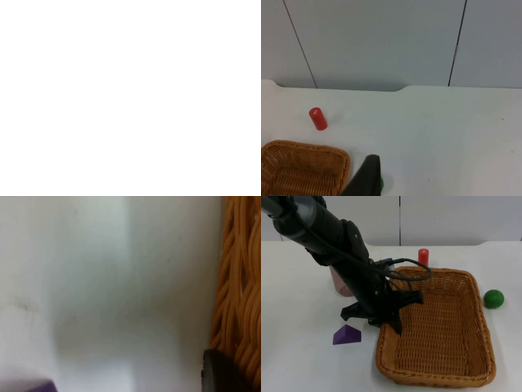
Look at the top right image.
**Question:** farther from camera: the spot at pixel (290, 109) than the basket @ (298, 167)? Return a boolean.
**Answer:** True

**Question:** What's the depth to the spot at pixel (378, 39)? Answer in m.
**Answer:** Approximately 0.60 m.

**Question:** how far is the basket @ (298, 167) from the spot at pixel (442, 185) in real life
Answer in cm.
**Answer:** Roughly 31 cm in a straight line.

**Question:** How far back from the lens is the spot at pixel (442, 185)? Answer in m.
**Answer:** Roughly 0.52 m from the viewpoint.

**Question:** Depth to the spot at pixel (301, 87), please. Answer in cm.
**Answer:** Maybe 77 cm.

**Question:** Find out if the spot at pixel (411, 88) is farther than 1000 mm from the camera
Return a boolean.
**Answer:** False

